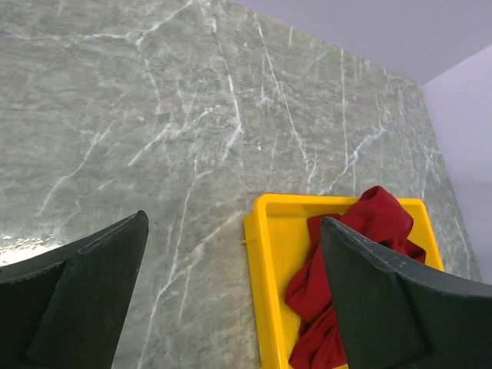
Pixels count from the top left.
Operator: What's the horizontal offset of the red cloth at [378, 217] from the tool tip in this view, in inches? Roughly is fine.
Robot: right 8 inches
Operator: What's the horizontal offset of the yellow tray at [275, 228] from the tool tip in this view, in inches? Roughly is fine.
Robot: right 2 inches
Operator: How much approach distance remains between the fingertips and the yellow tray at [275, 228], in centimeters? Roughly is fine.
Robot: 15 centimeters
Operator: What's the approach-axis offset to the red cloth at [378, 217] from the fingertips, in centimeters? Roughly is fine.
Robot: 16 centimeters
